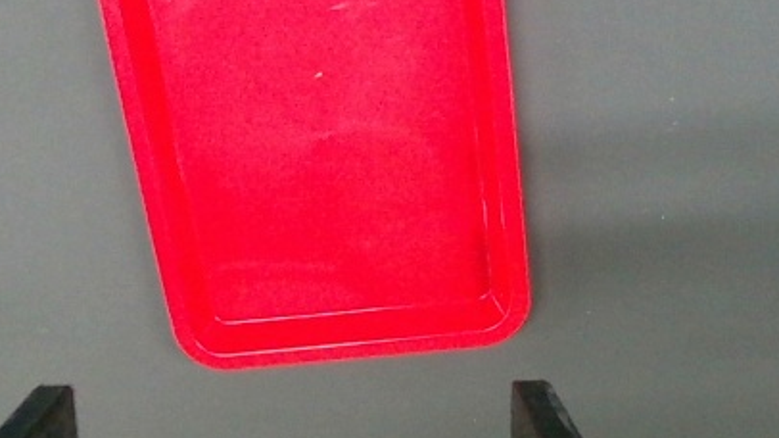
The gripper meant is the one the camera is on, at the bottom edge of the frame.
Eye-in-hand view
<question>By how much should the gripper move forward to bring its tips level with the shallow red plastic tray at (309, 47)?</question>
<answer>368 millimeters</answer>
